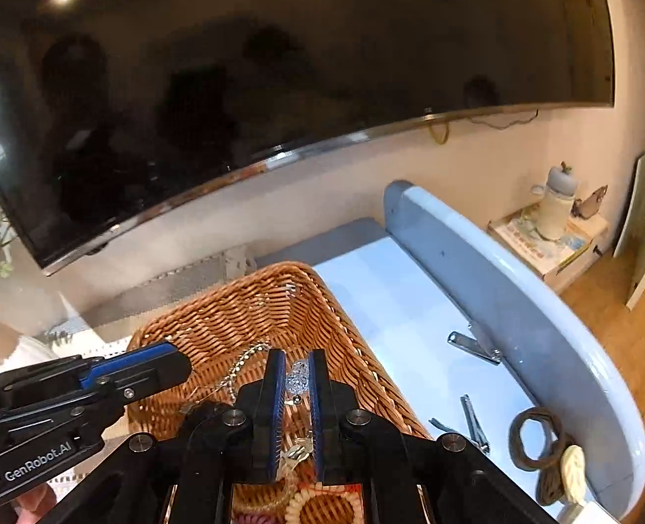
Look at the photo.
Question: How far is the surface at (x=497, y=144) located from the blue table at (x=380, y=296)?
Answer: 35.7 cm.

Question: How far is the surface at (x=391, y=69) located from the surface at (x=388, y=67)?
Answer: 0.4 cm.

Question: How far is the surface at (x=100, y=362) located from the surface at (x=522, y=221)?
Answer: 73.1 cm.

